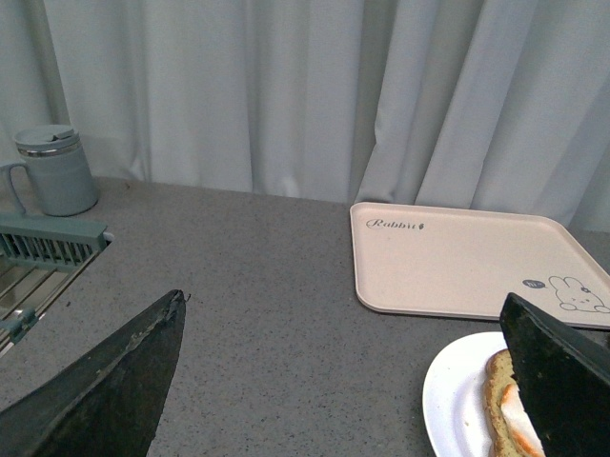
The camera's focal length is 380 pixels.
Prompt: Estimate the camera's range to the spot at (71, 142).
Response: Looks like 596 millimetres.

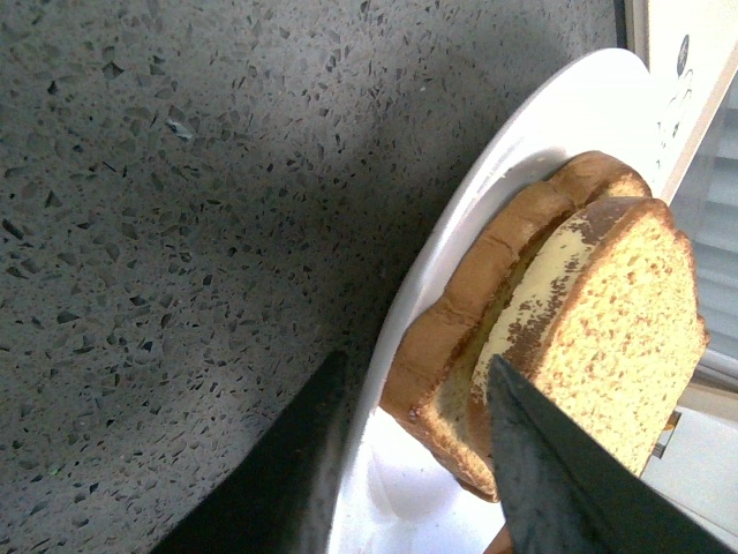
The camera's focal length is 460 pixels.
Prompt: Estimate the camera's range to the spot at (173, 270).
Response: Looks like 89 millimetres.

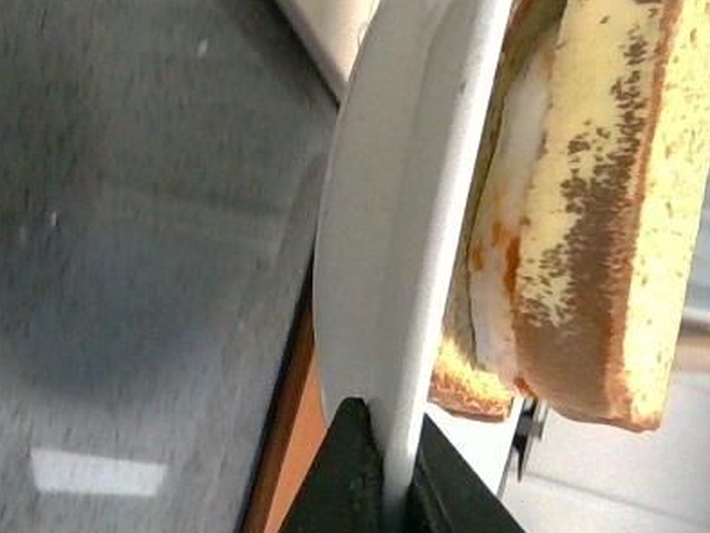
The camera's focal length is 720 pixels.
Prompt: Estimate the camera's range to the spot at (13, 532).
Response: Looks like 181 millimetres.

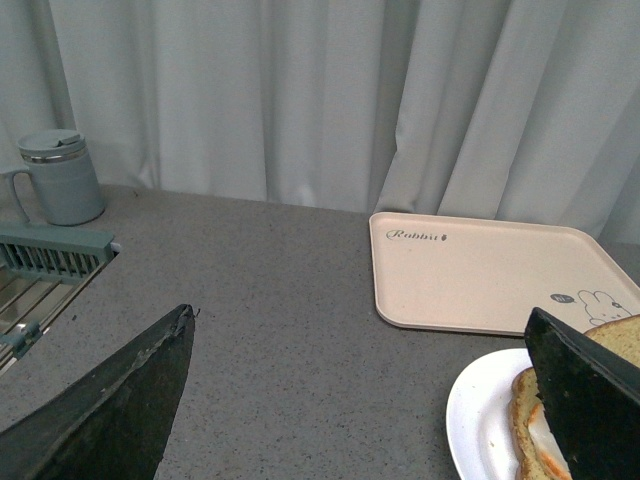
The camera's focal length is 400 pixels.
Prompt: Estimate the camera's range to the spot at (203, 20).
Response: Looks like 573 millimetres.

